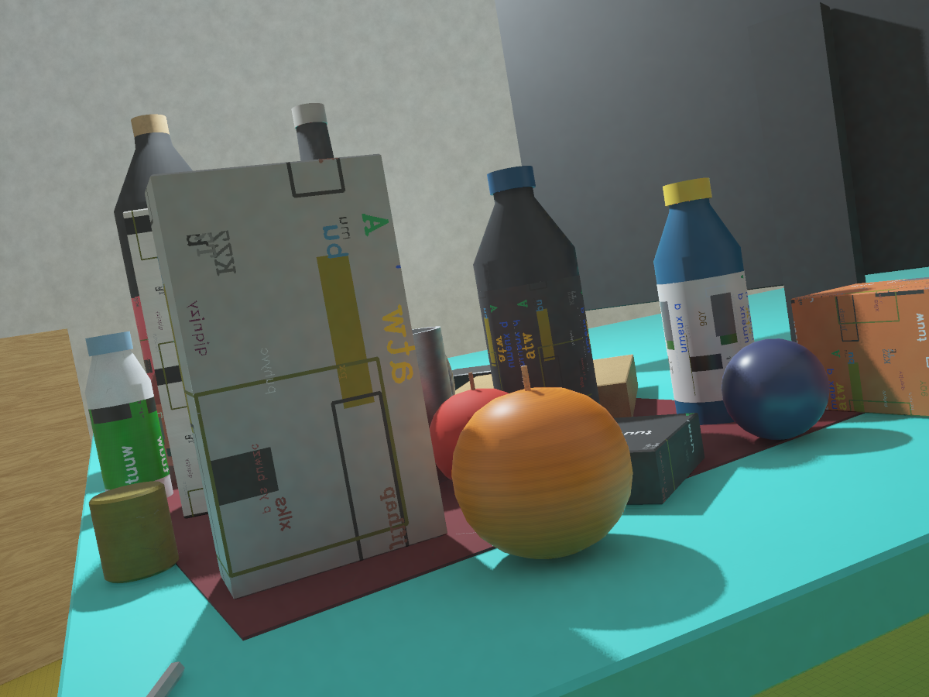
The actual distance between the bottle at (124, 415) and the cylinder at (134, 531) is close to 19.7 centimetres.
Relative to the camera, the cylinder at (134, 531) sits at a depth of 39.4 centimetres.
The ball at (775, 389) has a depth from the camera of 42.9 centimetres.
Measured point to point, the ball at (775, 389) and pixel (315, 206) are 25.6 centimetres apart.
